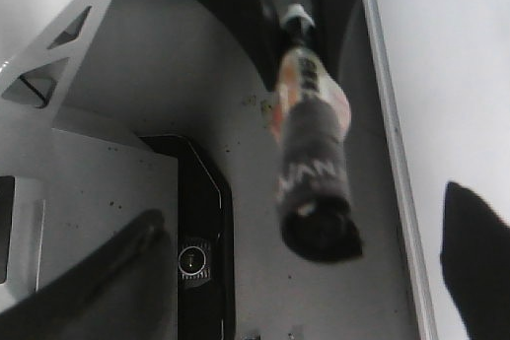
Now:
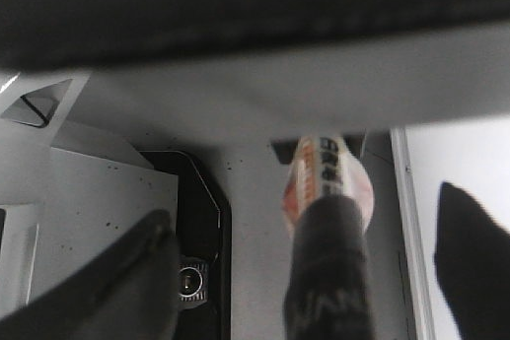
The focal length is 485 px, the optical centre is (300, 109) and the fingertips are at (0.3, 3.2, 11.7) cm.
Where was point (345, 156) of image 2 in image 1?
[324, 77]
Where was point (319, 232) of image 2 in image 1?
[298, 124]
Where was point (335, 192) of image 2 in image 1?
[313, 97]
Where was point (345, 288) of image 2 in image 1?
[321, 159]
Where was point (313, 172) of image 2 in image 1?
[293, 85]
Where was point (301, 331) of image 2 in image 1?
[285, 192]
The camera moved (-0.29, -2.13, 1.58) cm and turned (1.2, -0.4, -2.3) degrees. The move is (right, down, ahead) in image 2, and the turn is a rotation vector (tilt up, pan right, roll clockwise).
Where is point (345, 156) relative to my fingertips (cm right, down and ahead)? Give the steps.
Match in image 1: (324, 77)
Lens distortion: small
With the camera's turn undone = (324, 77) rotated by (-1.2, 0.4, 2.3) degrees = (328, 88)
Parallax in y = 88 - 156 = -68 px
Pixels from centre = 88 - 109 = -21 px
Depth = (focal length × move down - pixels from centre × move ahead) / parallax = (485 × (-2.13) - (-21) × 1.58) / (-68) = (-1033.05 - (-33.18)) / (-68) = -999.87 / (-68) = 14.7 cm
Right of the camera = (x - centre x) × depth / focal length = (345 - 300) × 14.7 / 485 = 1.4 cm
Down from the camera = (y - centre y) × depth / focal length = (156 - 109) × 14.7 / 485 = 1.4 cm
From the fingertips = (right, down, depth) - fingertips = (1.4, 1.4, 14.7) - (0.3, 3.2, 11.7) = (1.1, -1.8, 3.0) cm
If I closed now, would that point be between the fingertips? no
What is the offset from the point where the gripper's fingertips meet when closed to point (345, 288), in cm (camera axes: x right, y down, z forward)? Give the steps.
Match in image 1: (321, 159)
Lens distortion: small
With the camera's turn undone = (321, 159) rotated by (-1.2, 0.4, 2.3) degrees = (322, 170)
Parallax in y = 170 - 288 = -118 px
Pixels from centre = 170 - 109 = 61 px
Depth = (focal length × move down - pixels from centre × move ahead) / parallax = (485 × (-2.13) - 61 × 1.58) / (-118) = (-1033.05 - 96.38) / (-118) = -1129.43 / (-118) = 9.6 cm
Right of the camera = (x - centre x) × depth / focal length = (345 - 300) × 9.6 / 485 = 0.9 cm
Down from the camera = (y - centre y) × depth / focal length = (288 - 109) × 9.6 / 485 = 3.5 cm
From the fingertips = (right, down, depth) - fingertips = (0.9, 3.5, 9.6) - (0.3, 3.2, 11.7) = (0.6, 0.3, -2.1) cm
If I closed now, would that point be between the fingertips? yes
